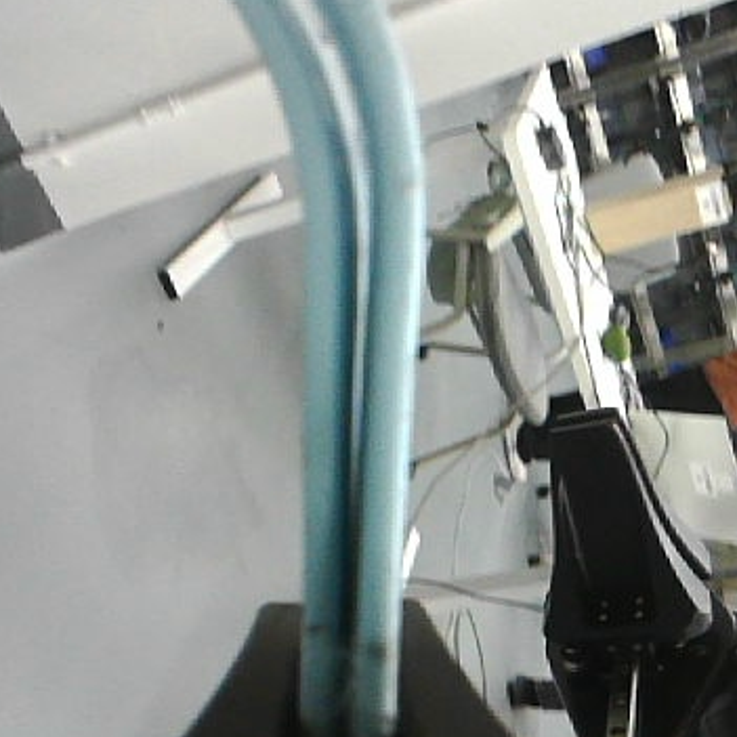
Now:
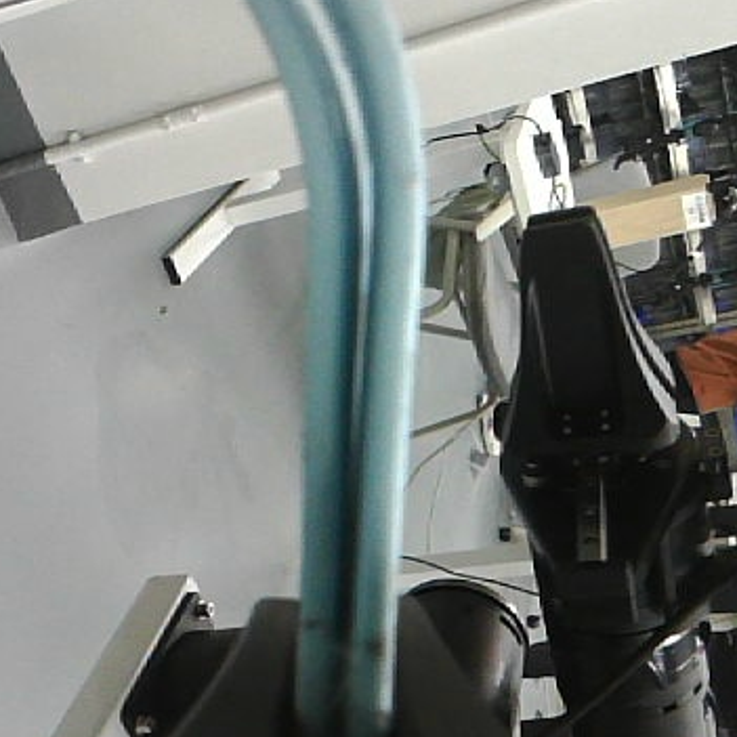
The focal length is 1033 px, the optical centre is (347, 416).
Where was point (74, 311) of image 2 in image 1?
[62, 325]
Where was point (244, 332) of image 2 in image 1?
[249, 351]
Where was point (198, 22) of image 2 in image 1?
[173, 7]
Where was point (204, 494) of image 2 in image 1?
[209, 517]
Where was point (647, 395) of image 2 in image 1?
moved
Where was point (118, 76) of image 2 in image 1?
[94, 71]
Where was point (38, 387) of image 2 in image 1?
[23, 402]
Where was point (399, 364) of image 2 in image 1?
moved
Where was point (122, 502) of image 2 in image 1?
[118, 524]
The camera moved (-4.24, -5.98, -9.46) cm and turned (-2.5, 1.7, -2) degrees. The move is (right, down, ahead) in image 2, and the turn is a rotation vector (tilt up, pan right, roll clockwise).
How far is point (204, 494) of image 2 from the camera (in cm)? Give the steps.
In image 1: (209, 517)
Lens distortion: small
With the camera's turn undone = (209, 517) rotated by (2.5, -1.7, 2) degrees = (176, 467)
Shift in x = 176 - 204 = -28 px
Pixels from centre = 176 - 347 = -171 px
Depth = (focal length · move right - pixels from centre · move ahead) / shift = (1033 · (-4.24) - (-171) · (-9.46)) / (-28) = (-4379.92 - 1617.66) / (-28) = -5997.58 / (-28) = 214.2 cm
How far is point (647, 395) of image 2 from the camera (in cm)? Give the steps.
In image 1: it moved, so can't triangulate
Depth ≈ 33.7 cm
